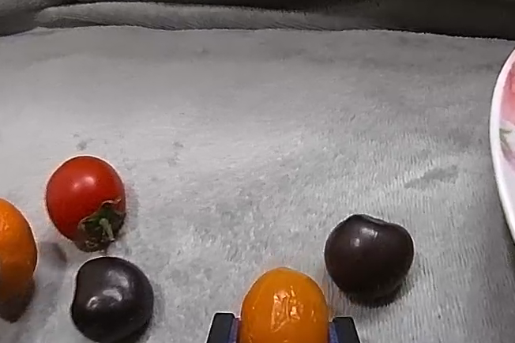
Q: Would lifting the plum straight up in the picture leave it on the right side of the image?
A: Yes
Q: If you push the plum toward the centre of the photo, on which side of it are you, left or right?
A: Right
